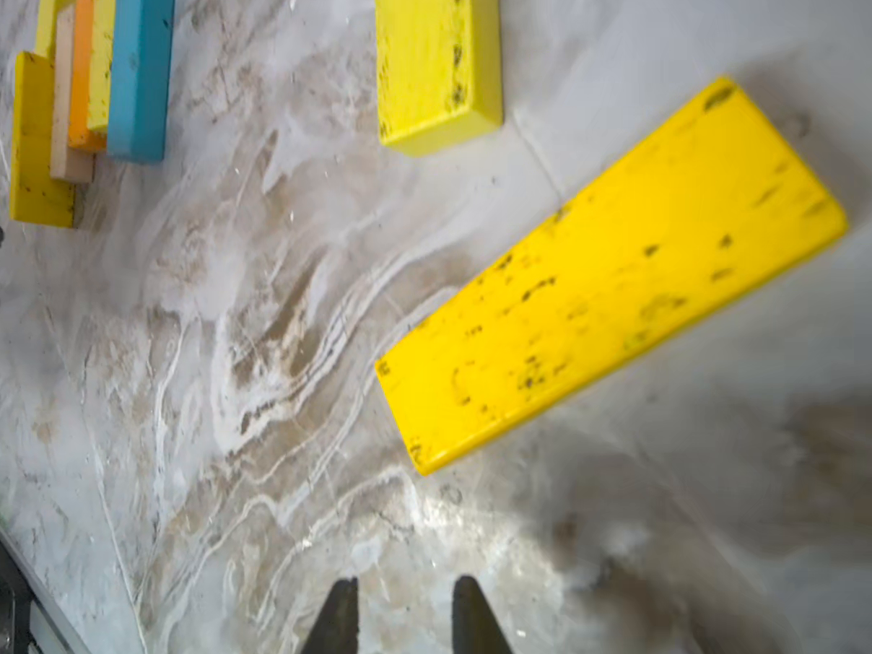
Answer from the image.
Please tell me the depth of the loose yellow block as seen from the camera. About 8.9 cm.
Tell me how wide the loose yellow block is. About 3.0 cm.
